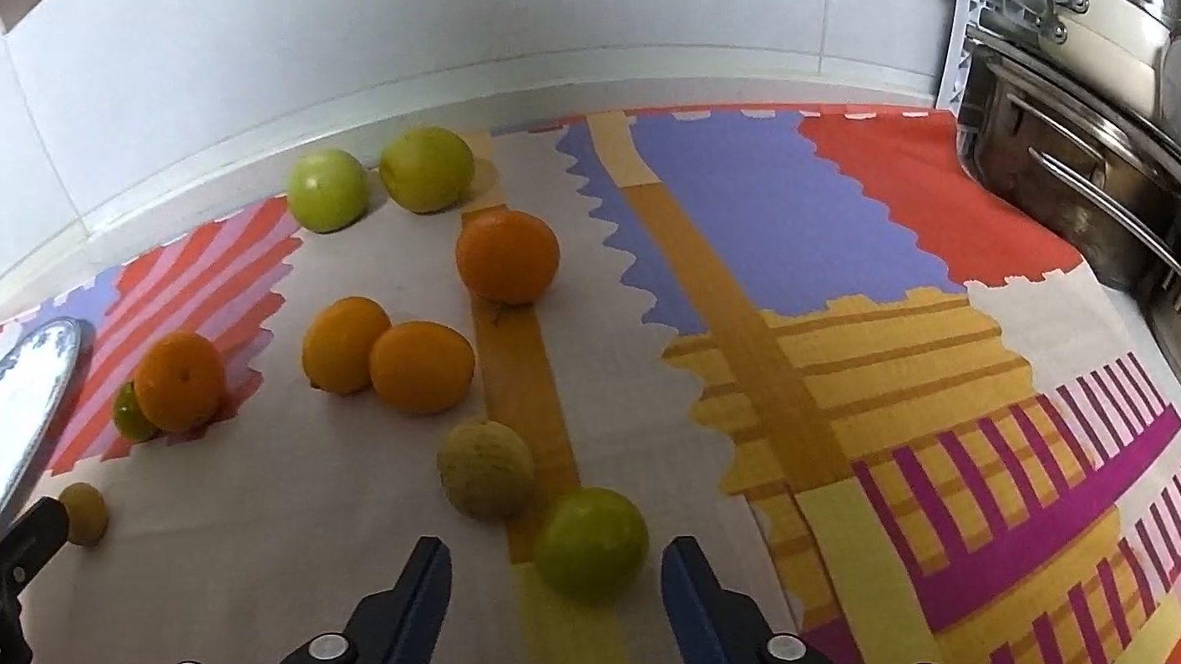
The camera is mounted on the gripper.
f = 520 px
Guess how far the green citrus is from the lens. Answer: Depth: 12.1cm.
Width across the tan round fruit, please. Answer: About 2.7cm across.
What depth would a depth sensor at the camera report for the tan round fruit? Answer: That's 13.7cm.
